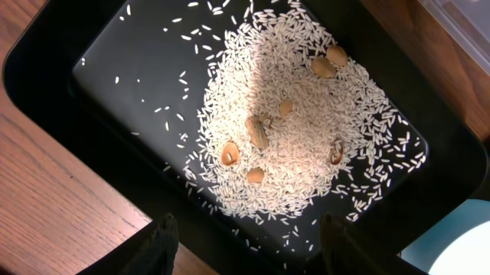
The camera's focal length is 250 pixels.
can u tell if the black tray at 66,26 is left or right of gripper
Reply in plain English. Hmm, left.
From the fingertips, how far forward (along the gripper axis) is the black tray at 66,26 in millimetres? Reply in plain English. 98 mm more.
